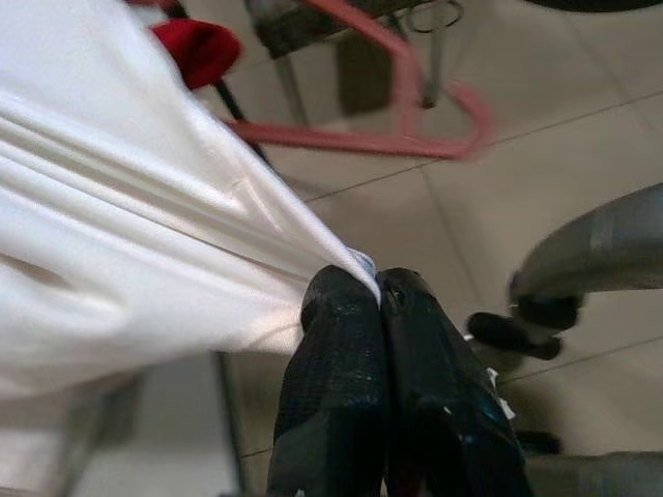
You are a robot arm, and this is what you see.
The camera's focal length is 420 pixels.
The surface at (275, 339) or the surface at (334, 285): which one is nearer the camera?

surface at (334, 285)

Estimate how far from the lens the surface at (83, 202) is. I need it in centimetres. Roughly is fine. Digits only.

10

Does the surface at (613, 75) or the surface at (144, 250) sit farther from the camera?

surface at (613, 75)

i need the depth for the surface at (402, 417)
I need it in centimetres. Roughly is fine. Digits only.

6

